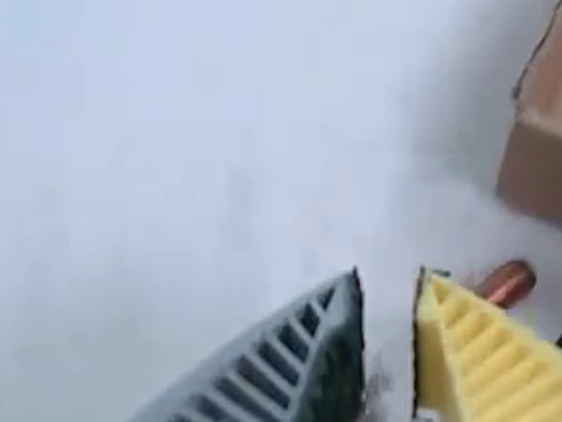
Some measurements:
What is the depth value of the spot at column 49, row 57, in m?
0.268 metres.

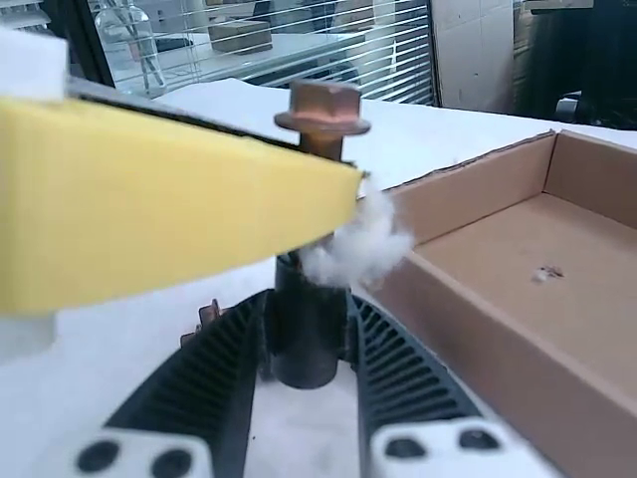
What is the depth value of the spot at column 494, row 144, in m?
0.395 metres.

